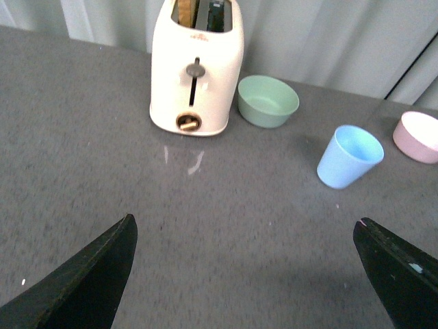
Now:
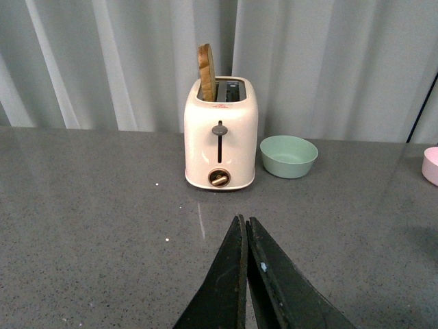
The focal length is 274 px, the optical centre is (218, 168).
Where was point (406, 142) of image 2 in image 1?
[385, 98]
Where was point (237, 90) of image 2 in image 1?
[221, 12]
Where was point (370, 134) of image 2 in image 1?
[353, 85]
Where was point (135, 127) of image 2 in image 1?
[91, 37]
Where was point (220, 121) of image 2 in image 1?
[197, 58]
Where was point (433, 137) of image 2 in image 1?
[413, 96]
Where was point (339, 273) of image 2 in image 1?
[298, 238]
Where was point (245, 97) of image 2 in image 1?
[230, 28]
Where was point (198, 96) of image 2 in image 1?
[172, 17]
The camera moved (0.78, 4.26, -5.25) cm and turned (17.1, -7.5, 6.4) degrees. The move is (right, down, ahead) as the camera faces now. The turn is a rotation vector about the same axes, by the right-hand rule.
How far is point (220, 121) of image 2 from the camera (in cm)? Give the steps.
Match in image 1: (197, 58)
Lens distortion: small
Without the rotation = (197, 58) rotated by (-17.1, 7.5, -6.4) degrees = (226, 146)
Disparity in y = 146 - 121 = 25 px
Pixels from centre = 146 - 168 = -22 px
Depth = (focal length * move down - pixels from centre * move ahead) / disparity = (274 * 4.26 - (-22) * (-5.25)) / 25 = (1167.24 - 115.5) / 25 = 1051.74 / 25 = 42.1 cm
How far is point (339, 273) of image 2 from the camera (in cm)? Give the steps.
Match in image 1: (298, 238)
Lens distortion: small
Without the rotation = (298, 238) rotated by (-17.1, 7.5, -6.4) degrees = (367, 328)
Disparity in y = 328 - 273 = 55 px
Pixels from centre = 328 - 168 = 160 px
Depth = (focal length * move down - pixels from centre * move ahead) / disparity = (274 * 4.26 - 160 * (-5.25)) / 55 = (1167.24 - (-840)) / 55 = 2007.24 / 55 = 36.5 cm
